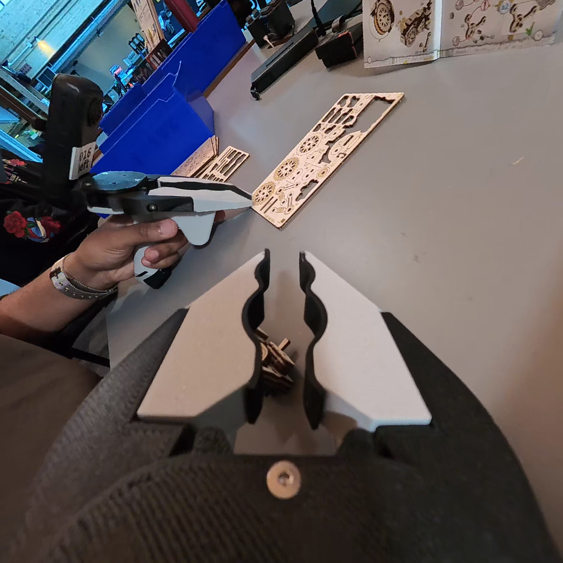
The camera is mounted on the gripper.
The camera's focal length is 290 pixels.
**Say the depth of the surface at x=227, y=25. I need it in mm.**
797

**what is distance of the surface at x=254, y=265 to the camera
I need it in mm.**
119

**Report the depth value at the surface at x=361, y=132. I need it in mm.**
269

